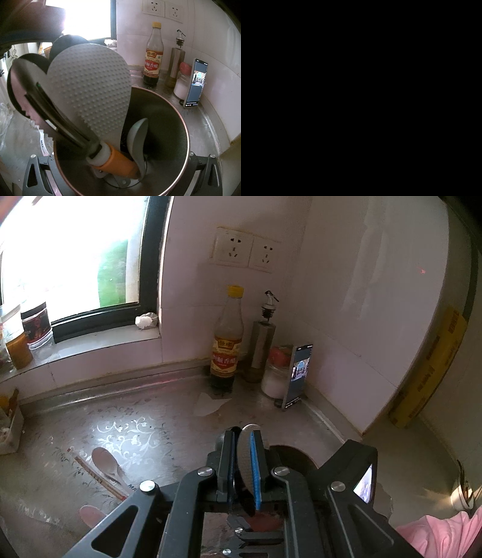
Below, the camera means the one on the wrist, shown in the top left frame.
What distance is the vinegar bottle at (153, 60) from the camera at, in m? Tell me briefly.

The vinegar bottle at (153, 60) lies at roughly 0.275 m from the camera.

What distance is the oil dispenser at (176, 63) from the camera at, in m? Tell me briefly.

The oil dispenser at (176, 63) lies at roughly 0.277 m from the camera.

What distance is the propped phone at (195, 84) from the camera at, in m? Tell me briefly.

The propped phone at (195, 84) lies at roughly 0.204 m from the camera.

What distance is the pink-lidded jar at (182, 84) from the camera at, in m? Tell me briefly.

The pink-lidded jar at (182, 84) lies at roughly 0.254 m from the camera.

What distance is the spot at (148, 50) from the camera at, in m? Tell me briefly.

The spot at (148, 50) lies at roughly 0.267 m from the camera.

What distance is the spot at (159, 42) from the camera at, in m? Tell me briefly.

The spot at (159, 42) lies at roughly 0.241 m from the camera.

